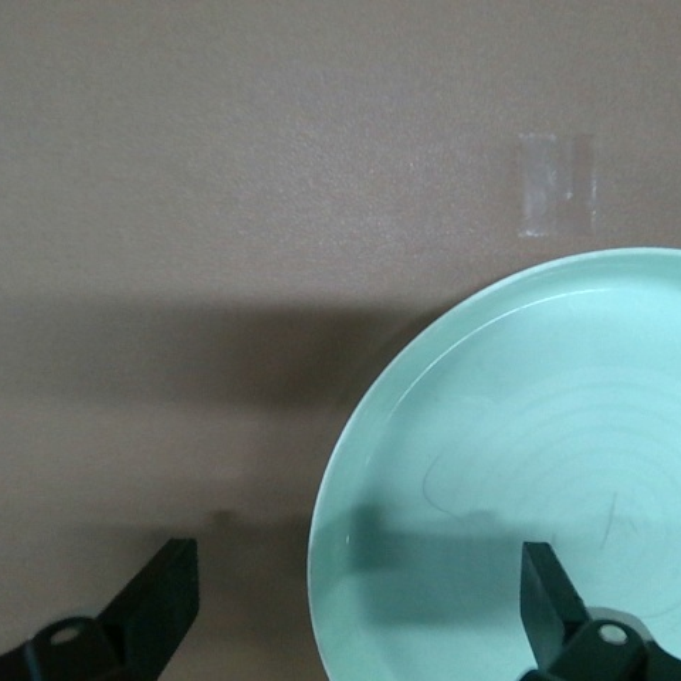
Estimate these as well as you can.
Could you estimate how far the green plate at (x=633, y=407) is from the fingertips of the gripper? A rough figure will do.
I'd put it at 9 centimeters.
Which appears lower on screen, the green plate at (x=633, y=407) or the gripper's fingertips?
In the frame, the gripper's fingertips appear lower than the green plate at (x=633, y=407).
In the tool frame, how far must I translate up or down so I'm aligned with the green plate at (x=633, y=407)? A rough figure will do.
Shift 4 centimeters up.
